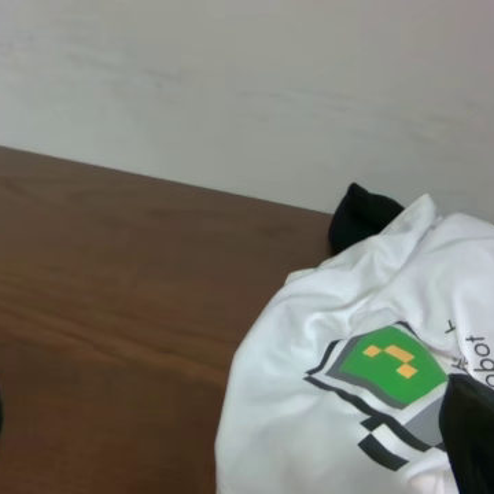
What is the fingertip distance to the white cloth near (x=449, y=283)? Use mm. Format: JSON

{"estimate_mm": 304}

